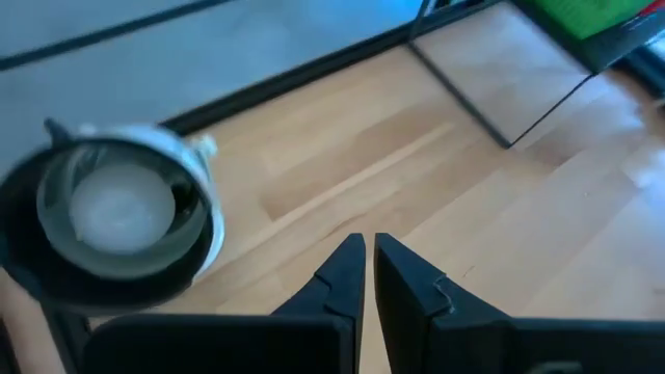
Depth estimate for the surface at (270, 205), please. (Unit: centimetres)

37.9

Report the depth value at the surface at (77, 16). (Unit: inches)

58.7

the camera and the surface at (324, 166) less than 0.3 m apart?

No.

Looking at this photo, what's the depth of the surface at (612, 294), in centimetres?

40.0

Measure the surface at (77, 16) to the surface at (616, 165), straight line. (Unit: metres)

2.007

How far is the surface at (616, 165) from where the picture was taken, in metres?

0.491

